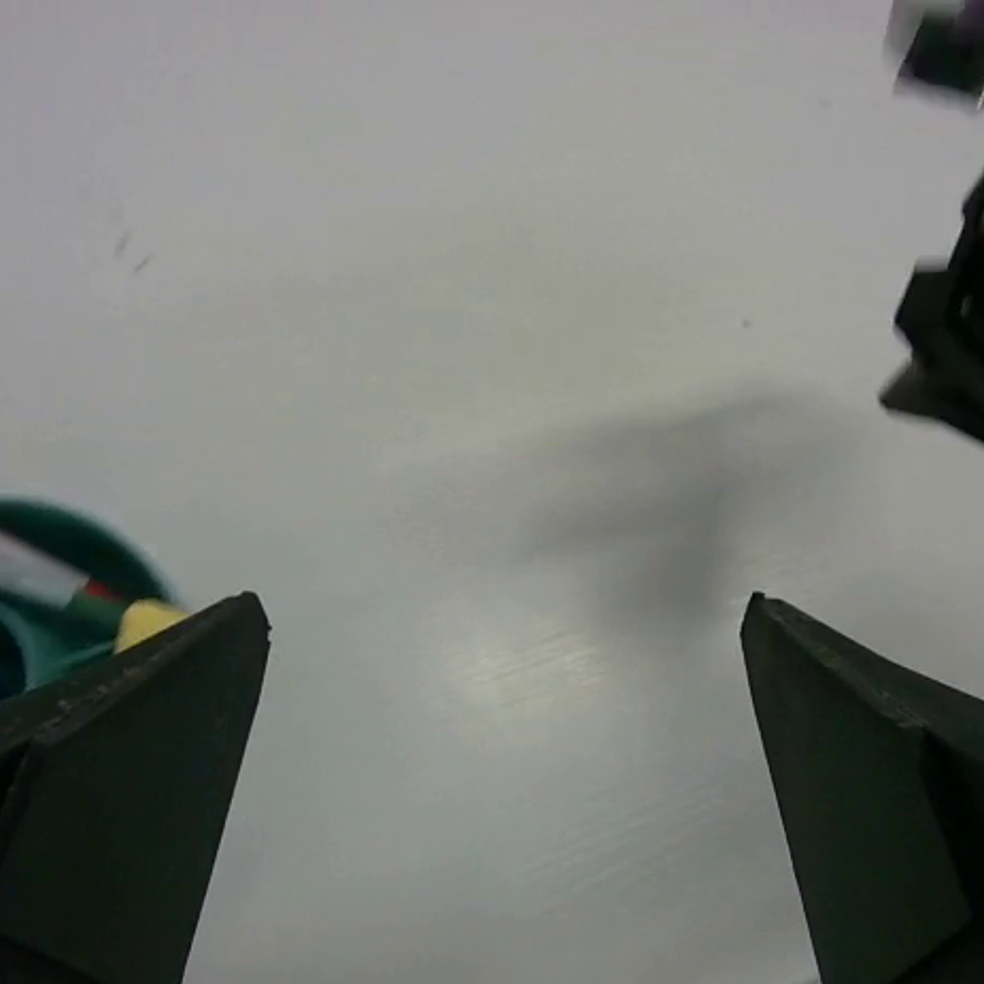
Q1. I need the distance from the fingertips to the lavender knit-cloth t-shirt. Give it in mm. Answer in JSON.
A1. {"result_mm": null}

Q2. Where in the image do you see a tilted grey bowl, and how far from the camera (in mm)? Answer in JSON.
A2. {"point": null, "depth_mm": null}

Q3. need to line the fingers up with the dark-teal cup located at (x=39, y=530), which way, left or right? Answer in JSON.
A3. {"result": "left"}

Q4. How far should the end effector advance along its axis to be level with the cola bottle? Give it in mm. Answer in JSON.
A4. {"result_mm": null}

